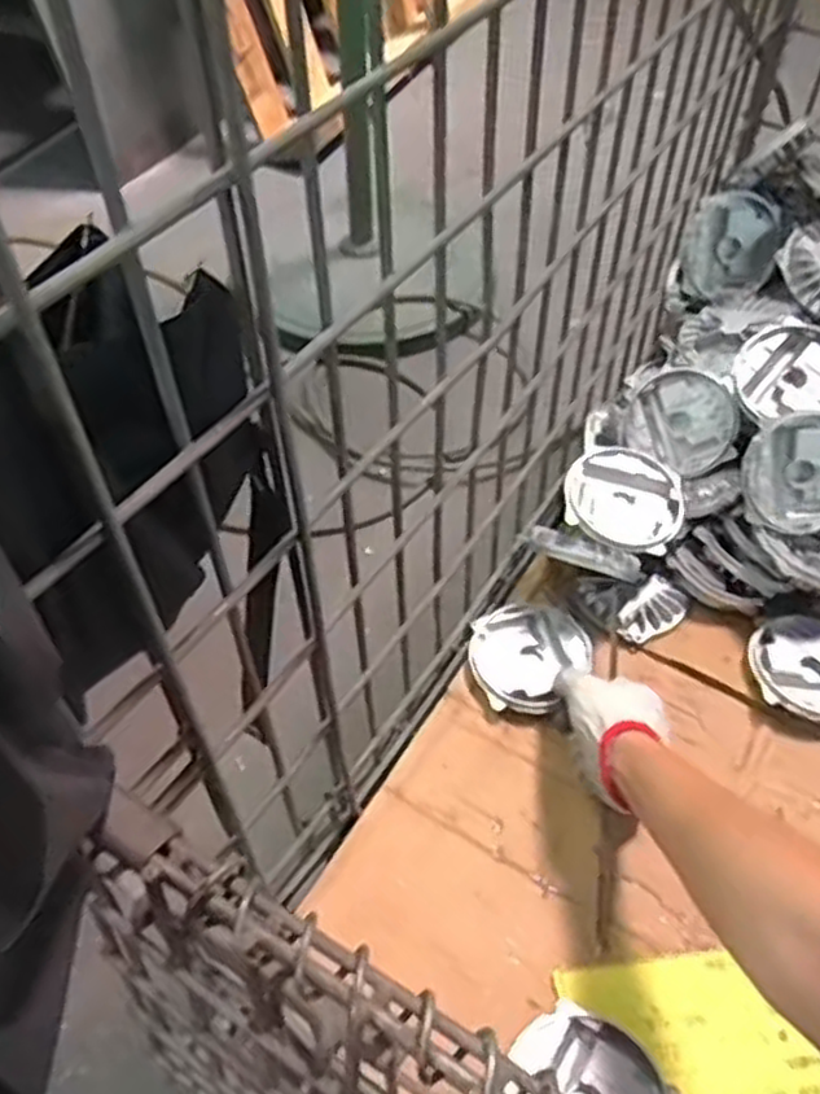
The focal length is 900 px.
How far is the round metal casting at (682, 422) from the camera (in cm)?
89.5
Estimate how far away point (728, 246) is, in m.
0.92
